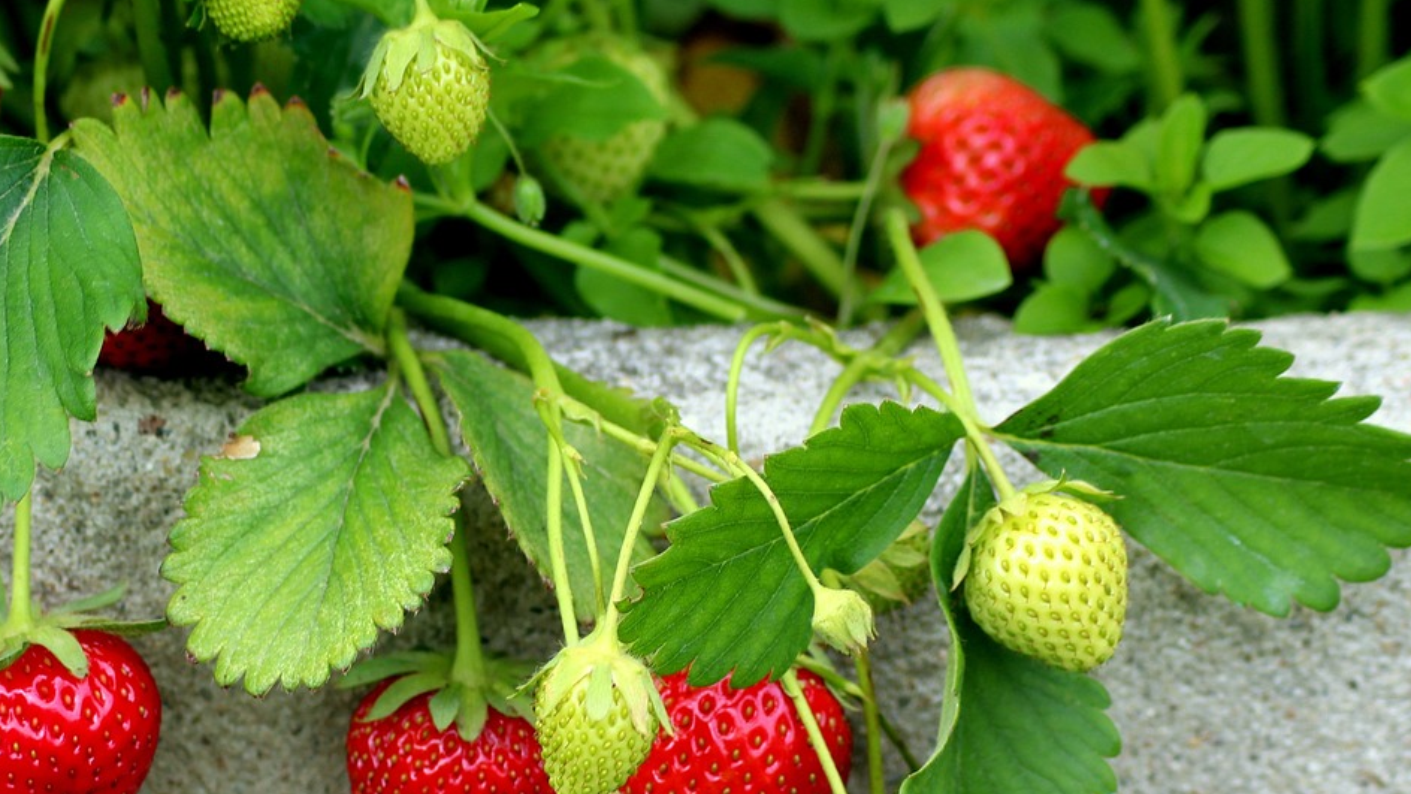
For this image, determine the depth of the strawberry stem at (53, 21).
=> The distance from the camera to the strawberry stem at (53, 21) is 0.305 m.
Depth to the strawberry calyx at (15, 631), please.
=> The distance between the camera and the strawberry calyx at (15, 631) comes out to 0.315 m.
Straight-line distance, the strawberry stem at (53, 21) to the thin green stem at (459, 548)?
=> The distance from the strawberry stem at (53, 21) to the thin green stem at (459, 548) is 0.089 m.
